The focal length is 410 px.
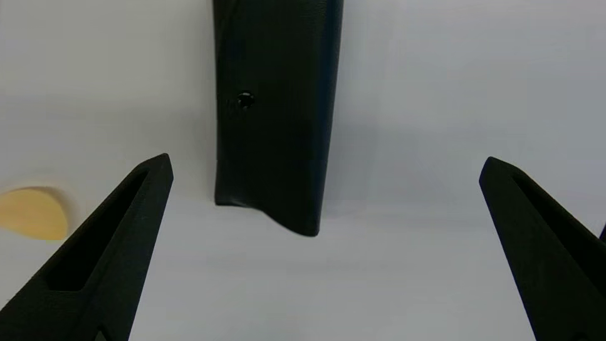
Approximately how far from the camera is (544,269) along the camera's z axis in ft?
0.319

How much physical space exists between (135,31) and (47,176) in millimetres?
106

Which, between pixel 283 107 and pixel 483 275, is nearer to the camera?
pixel 283 107

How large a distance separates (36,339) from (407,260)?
255mm

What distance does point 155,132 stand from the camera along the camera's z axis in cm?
24.1

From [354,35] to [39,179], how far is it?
8.22 inches

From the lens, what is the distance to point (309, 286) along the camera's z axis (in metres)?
0.288

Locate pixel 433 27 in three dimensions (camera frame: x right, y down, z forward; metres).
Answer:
(0.074, -0.081, 0.236)

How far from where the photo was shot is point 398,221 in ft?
0.909

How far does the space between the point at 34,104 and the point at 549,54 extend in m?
0.303

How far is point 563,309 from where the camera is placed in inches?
3.52

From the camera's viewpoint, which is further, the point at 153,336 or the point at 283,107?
the point at 153,336

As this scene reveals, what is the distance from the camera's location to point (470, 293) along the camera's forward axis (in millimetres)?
303

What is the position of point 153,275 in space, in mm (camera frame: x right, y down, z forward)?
(-104, 73, 272)

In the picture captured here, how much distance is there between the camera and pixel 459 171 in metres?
0.269

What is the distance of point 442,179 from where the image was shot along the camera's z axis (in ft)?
0.884

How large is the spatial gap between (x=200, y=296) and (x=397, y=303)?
0.145 metres

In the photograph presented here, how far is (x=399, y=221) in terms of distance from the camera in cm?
27.7

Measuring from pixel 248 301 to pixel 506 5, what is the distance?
0.248m

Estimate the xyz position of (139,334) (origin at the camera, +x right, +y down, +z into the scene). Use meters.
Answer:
(-0.120, 0.121, 0.287)

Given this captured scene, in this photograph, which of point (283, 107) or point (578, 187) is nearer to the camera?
point (283, 107)
